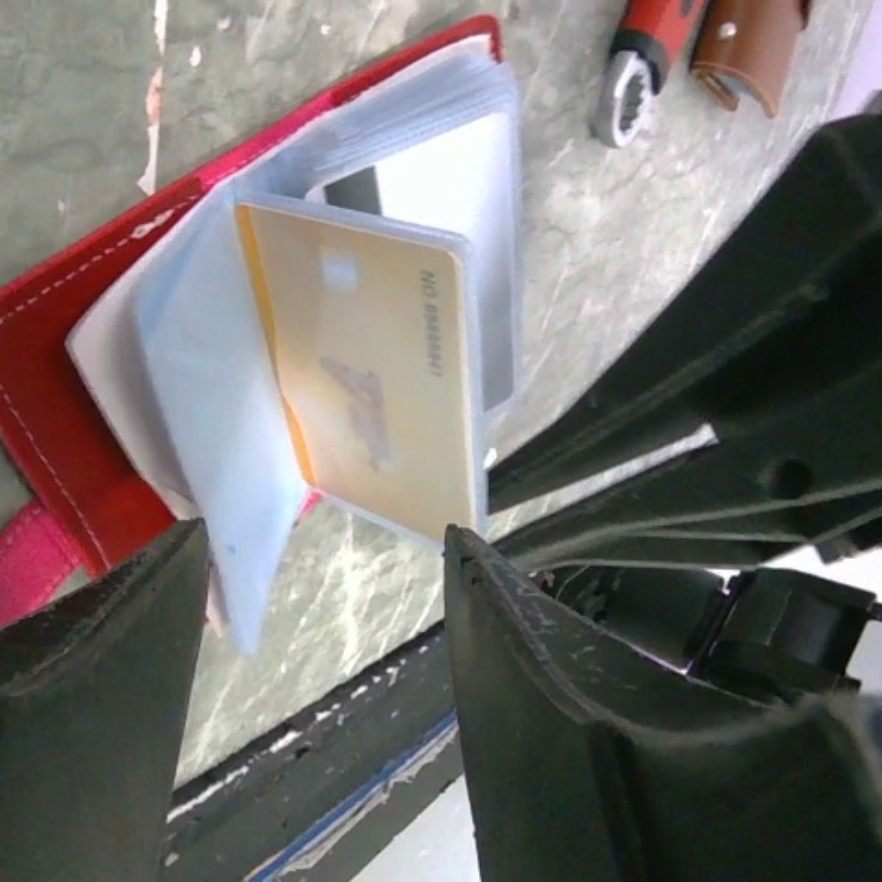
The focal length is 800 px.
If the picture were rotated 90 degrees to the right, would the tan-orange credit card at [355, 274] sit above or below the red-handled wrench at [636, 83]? above
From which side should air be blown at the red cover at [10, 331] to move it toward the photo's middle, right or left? left
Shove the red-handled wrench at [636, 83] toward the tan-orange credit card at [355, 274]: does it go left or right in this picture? left
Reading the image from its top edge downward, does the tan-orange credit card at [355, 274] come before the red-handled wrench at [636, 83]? no
